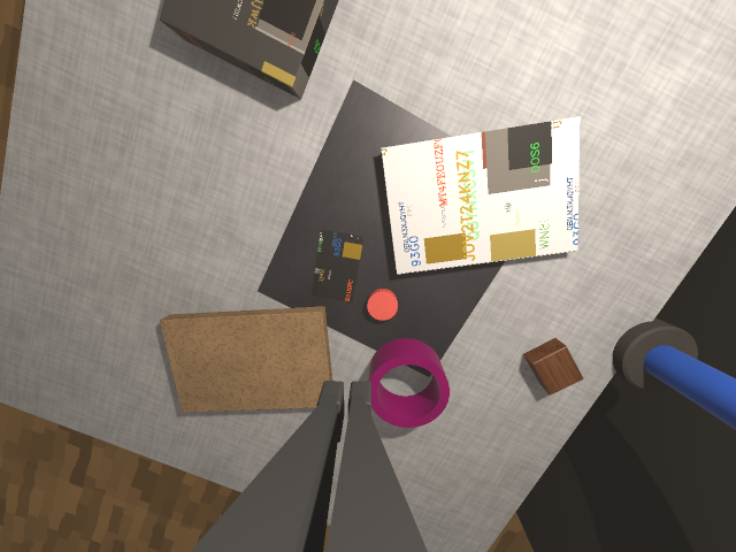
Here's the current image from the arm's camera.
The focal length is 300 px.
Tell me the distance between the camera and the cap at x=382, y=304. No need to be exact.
Approx. 38 centimeters
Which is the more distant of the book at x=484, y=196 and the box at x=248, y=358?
The box
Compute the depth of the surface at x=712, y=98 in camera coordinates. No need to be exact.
Approx. 33 centimeters
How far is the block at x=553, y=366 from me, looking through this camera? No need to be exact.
Approx. 38 centimeters
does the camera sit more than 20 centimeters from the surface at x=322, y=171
Yes
